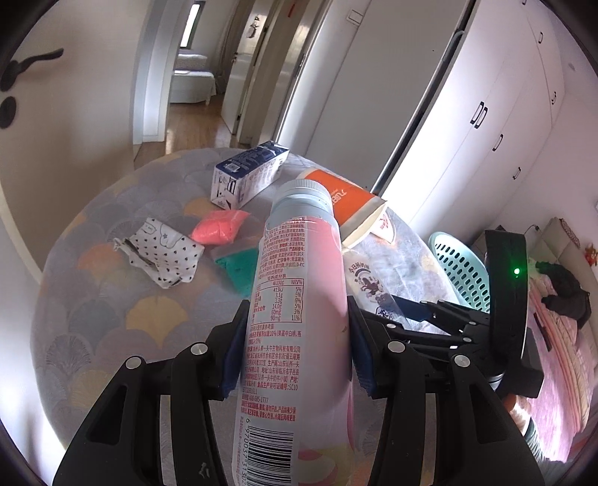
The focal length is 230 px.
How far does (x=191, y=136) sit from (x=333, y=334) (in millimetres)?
2701

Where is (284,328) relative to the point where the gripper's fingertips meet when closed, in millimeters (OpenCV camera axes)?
(-6, -4, -47)

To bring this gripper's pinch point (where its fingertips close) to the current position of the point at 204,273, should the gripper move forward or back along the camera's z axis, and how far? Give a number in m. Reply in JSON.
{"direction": "forward", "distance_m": 0.085}

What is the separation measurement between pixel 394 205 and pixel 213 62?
4712 mm

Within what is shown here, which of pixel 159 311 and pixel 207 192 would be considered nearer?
pixel 159 311

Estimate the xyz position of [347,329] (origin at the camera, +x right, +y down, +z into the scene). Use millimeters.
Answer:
(20, 36, 94)

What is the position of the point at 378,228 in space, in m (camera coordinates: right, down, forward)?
(0.117, -0.028, 0.336)

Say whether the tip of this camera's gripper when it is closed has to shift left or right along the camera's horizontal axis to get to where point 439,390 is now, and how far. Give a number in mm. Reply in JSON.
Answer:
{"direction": "right", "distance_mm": 49}

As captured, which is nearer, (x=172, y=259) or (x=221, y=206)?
(x=172, y=259)

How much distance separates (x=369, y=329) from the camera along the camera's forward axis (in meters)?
0.088

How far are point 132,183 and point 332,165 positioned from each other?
36.88 inches

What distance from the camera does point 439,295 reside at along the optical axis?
318mm

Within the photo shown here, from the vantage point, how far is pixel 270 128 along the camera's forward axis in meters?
1.171

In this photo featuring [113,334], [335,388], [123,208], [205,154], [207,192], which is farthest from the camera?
[205,154]

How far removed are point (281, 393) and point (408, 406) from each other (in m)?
0.043

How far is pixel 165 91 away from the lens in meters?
1.526

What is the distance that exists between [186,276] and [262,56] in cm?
231.2

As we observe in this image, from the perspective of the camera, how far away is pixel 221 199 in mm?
277

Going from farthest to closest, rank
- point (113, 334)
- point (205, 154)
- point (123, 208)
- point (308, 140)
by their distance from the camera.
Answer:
point (308, 140) → point (205, 154) → point (123, 208) → point (113, 334)

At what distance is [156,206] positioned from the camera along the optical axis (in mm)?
246

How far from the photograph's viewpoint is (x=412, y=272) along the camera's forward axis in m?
0.332

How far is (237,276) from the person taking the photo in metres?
0.216

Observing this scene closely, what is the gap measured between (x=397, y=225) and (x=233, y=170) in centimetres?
30.5

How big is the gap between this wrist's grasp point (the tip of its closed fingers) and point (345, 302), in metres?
0.036

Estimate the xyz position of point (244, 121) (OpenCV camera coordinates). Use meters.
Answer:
(-0.590, -1.319, 2.116)

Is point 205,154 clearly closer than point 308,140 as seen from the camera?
Yes

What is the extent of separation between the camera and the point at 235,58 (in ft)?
7.315
